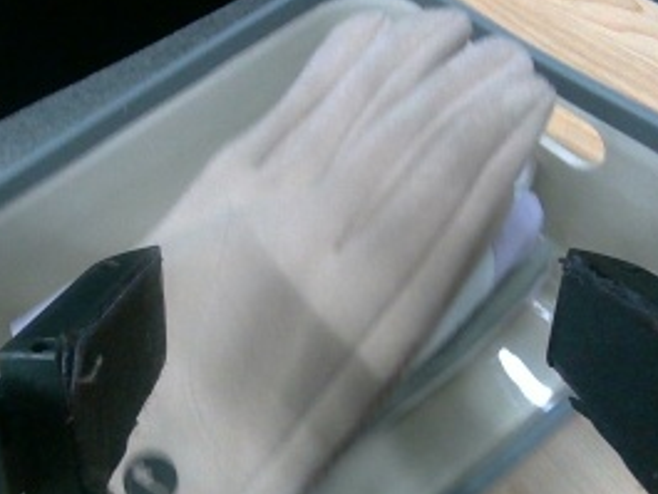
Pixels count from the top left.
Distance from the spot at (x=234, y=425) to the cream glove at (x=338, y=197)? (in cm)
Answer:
The distance is about 6.6 cm.
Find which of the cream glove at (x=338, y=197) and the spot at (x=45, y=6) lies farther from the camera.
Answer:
Probably the spot at (x=45, y=6).
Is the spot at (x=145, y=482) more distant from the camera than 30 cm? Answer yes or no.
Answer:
no
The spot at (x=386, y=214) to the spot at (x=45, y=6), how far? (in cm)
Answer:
Best guess: 116.1 cm.
